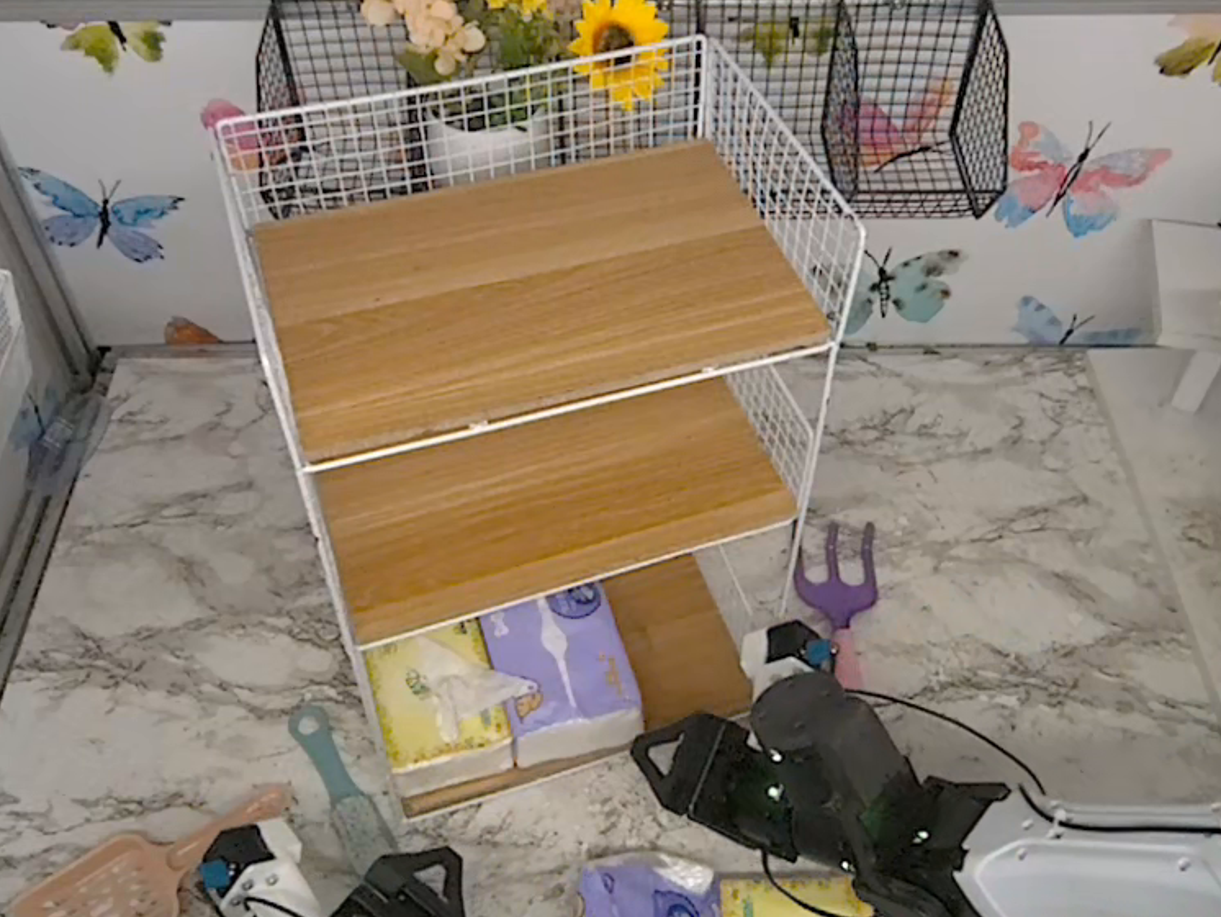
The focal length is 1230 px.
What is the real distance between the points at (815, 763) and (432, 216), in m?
0.390
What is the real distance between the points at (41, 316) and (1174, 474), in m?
1.076
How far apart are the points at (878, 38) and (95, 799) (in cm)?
84.0
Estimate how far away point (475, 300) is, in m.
0.686
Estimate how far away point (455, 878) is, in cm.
77.4
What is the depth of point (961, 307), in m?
1.226
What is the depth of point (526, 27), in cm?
88.2
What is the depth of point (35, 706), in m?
0.988
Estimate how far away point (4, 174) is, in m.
1.080
